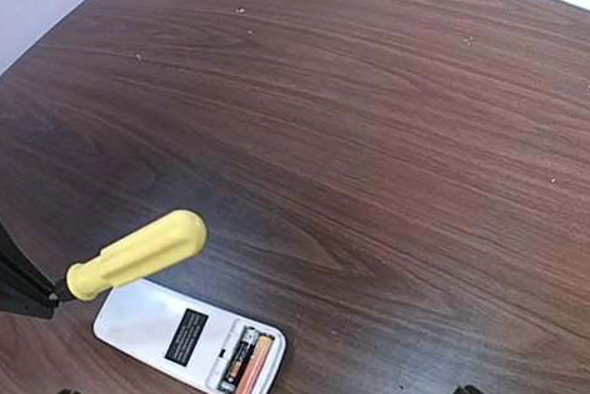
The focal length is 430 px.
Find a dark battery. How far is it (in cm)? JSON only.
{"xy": [231, 378], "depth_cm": 24.1}
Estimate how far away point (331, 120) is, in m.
0.361
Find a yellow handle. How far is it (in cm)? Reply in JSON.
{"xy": [173, 239], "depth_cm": 16.5}
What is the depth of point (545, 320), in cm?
22.3
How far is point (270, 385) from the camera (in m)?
0.246
